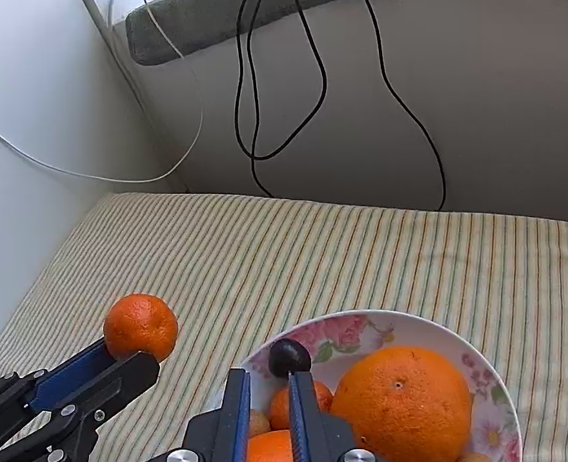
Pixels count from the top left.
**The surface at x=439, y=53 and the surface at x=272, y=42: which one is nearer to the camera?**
the surface at x=439, y=53

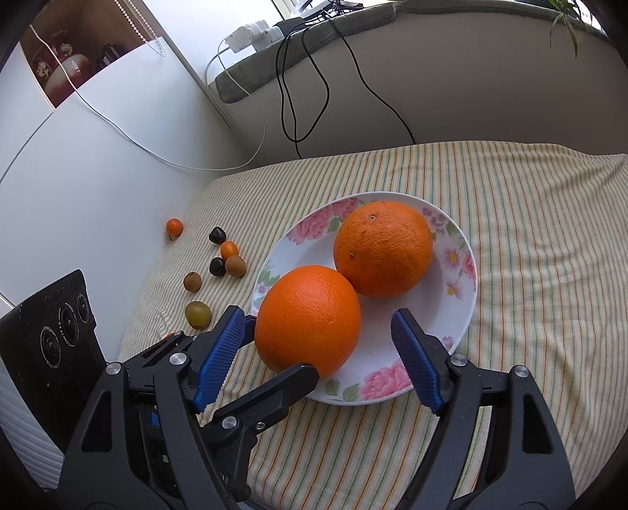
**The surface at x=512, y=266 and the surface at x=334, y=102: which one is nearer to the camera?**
the surface at x=512, y=266

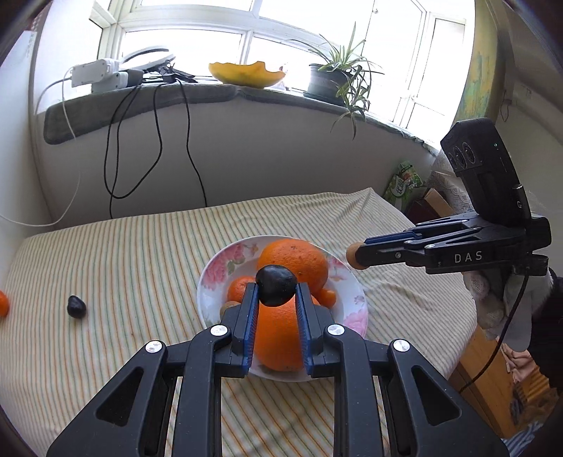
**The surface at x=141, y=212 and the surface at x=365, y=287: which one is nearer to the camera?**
the surface at x=365, y=287

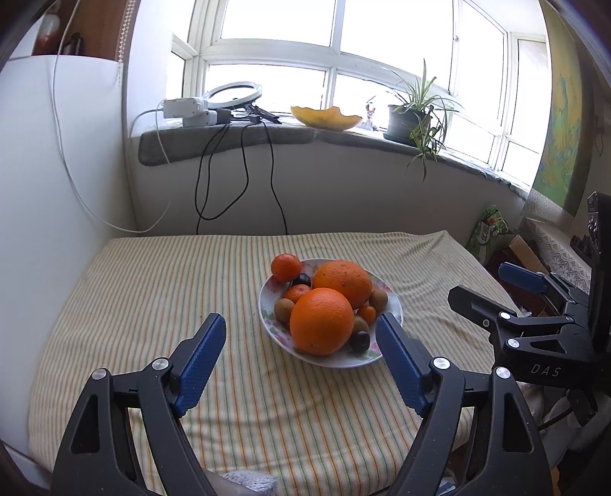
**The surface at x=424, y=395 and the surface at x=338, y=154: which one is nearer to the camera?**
the surface at x=424, y=395

